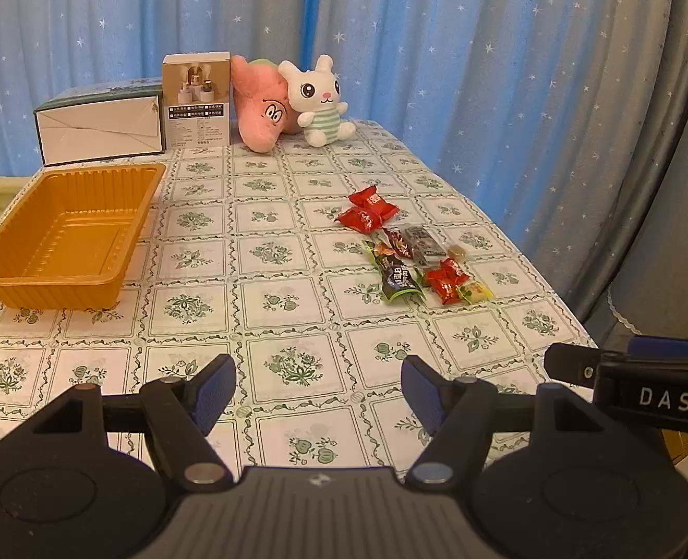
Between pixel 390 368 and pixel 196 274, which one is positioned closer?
pixel 390 368

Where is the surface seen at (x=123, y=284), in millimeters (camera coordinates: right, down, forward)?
(-256, 8, 404)

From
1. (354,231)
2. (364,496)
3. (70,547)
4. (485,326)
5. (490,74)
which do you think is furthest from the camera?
(490,74)

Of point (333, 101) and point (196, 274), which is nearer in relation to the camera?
point (196, 274)

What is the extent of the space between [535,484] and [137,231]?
1.431 ft

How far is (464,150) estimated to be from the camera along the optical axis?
1.053m

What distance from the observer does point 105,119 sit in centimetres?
59.6

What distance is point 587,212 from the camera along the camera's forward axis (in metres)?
1.112

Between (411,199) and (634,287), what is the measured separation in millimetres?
976

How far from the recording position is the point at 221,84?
2.134 ft

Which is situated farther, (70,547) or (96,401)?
(96,401)

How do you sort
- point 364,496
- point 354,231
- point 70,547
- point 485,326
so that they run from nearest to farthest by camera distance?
point 70,547 → point 364,496 → point 485,326 → point 354,231

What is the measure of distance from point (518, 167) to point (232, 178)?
932 mm

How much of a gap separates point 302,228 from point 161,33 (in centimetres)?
79.0

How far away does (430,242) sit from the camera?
1.681ft

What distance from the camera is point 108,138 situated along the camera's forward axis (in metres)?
0.621

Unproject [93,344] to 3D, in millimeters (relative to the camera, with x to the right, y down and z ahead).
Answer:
(-252, 69, 332)

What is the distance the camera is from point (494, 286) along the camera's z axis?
0.489m

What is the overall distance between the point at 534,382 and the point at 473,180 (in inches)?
33.36

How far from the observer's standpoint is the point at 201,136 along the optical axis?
70.5 centimetres

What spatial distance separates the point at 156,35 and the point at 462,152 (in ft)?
3.081

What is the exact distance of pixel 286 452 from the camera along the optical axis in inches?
11.45

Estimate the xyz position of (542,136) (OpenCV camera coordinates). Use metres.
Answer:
(0.630, -0.439, 1.050)
